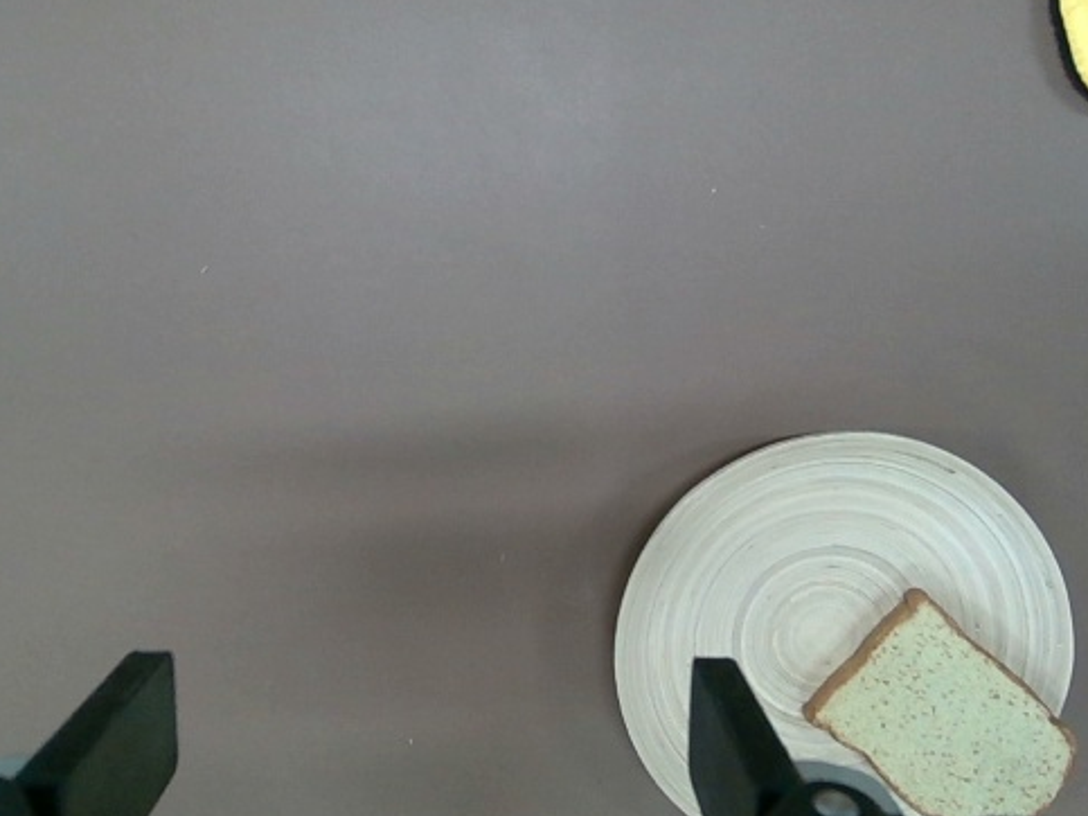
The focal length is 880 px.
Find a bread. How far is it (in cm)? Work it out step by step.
Location: (951, 729)
Edges: (893, 790), (1004, 668)
Size in pixels = sqrt((1004 - 893)**2 + (790 - 668)**2) = 165 px
Physical size ~ 10.8 cm
Depth = focal length * physical size / size in pixels = 880 * 10.8 / 165 = 57.6 cm
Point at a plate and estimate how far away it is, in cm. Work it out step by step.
Location: (771, 569)
Edges: (618, 681), (1043, 539)
Size in pixels = sqrt((1043 - 618)**2 + (681 - 539)**2) = 448 px
Physical size ~ 28.6 cm
Depth = focal length * physical size / size in pixels = 880 * 28.6 / 448 = 56.2 cm
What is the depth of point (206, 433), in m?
0.591
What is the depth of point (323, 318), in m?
0.580
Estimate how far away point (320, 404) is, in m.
0.587
